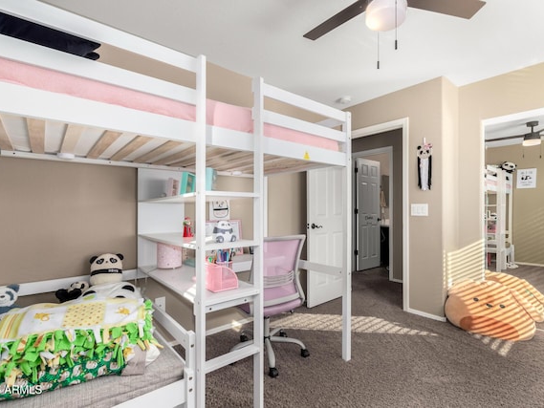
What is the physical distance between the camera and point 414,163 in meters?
3.01

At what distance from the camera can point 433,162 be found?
2858mm

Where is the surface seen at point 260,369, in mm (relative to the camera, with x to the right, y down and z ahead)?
(-56, 845, 1439)

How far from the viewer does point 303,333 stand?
250 cm

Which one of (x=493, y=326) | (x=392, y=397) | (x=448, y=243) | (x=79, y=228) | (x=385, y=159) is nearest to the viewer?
(x=392, y=397)

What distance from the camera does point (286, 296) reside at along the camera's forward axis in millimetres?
2053

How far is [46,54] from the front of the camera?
3.11ft

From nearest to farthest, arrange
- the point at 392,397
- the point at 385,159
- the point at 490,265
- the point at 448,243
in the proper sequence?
the point at 392,397, the point at 448,243, the point at 490,265, the point at 385,159

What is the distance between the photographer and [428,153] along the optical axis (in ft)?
9.43

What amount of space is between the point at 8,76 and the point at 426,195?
3179mm

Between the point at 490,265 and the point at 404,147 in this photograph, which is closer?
the point at 404,147

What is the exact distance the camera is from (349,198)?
2.12m

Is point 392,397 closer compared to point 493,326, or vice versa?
point 392,397

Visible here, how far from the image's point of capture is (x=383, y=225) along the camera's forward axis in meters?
5.53

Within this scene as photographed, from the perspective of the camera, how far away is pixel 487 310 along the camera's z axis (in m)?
2.43

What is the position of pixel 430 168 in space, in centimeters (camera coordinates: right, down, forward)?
(165, -37, 287)

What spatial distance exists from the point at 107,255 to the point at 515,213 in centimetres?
565

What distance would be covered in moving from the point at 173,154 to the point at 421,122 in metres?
2.54

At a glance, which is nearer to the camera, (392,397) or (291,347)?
(392,397)

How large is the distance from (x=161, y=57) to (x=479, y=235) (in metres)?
3.29

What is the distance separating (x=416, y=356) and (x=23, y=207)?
2.87 meters

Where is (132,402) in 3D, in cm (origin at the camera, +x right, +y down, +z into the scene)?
(-52, 74, 106)

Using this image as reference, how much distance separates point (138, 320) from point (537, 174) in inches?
229
